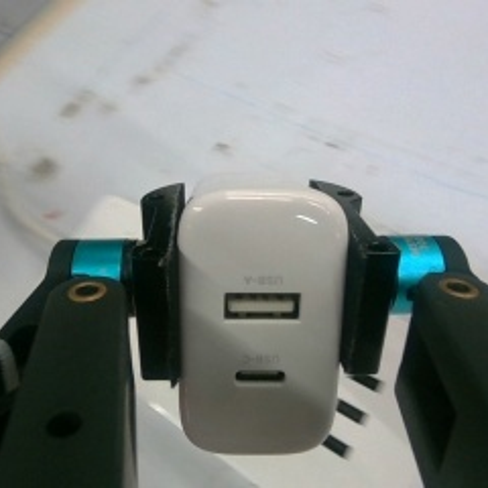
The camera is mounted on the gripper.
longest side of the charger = 0.059 m.
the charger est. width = 0.032 m.
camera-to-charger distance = 0.084 m.
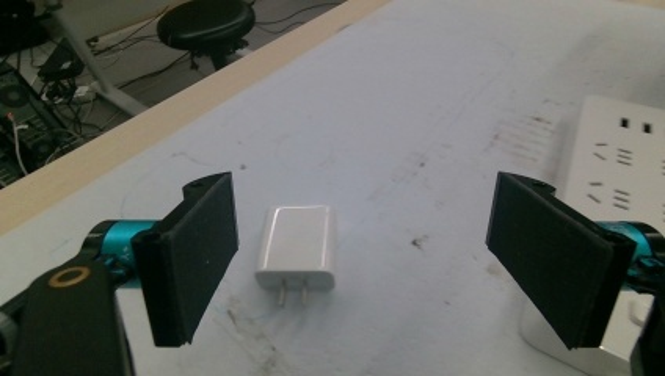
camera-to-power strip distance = 0.217 m.
